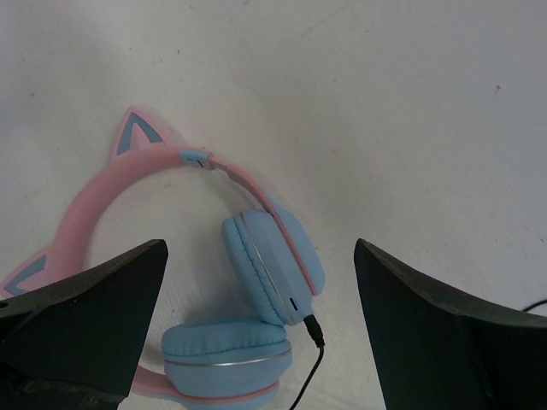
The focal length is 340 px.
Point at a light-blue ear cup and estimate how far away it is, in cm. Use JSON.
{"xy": [217, 359], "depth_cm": 19.6}
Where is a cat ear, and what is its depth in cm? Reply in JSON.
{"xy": [139, 132], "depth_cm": 27.0}
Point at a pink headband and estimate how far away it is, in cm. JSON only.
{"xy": [145, 157], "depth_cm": 26.3}
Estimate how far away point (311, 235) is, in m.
0.29
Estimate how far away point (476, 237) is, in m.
0.30
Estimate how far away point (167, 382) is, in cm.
22.9
